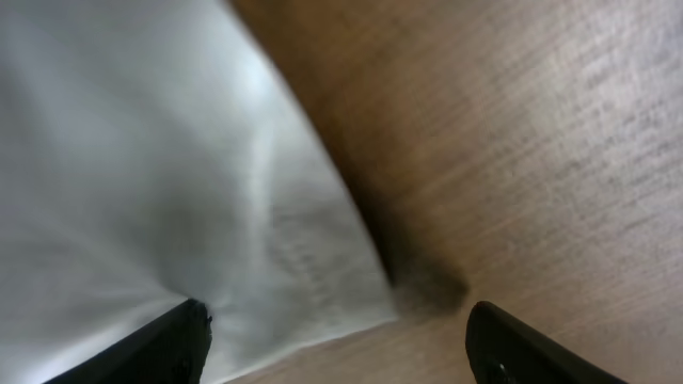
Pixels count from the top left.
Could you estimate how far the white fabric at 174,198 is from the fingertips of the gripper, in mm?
53 millimetres.

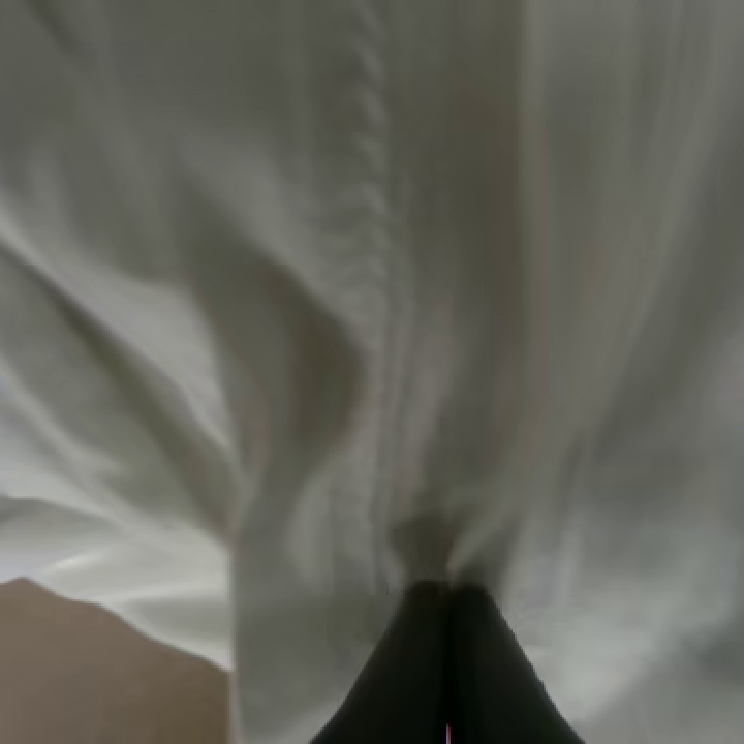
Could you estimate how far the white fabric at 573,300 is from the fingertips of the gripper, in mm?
48 millimetres.

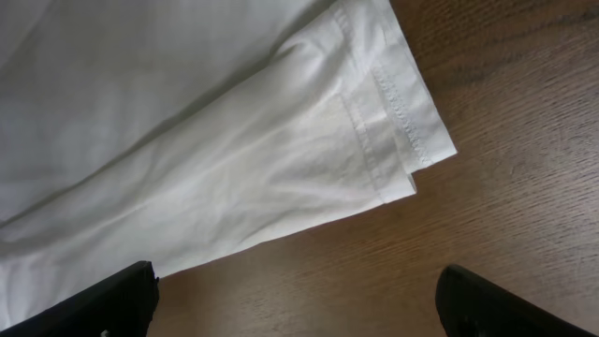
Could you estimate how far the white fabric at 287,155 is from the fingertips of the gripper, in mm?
117 millimetres.

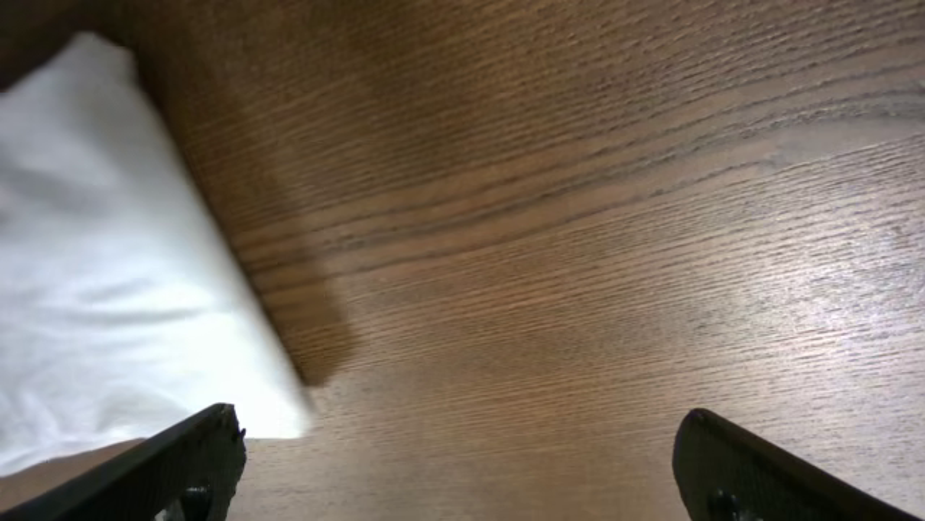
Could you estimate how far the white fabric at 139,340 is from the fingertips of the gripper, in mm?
194 millimetres.

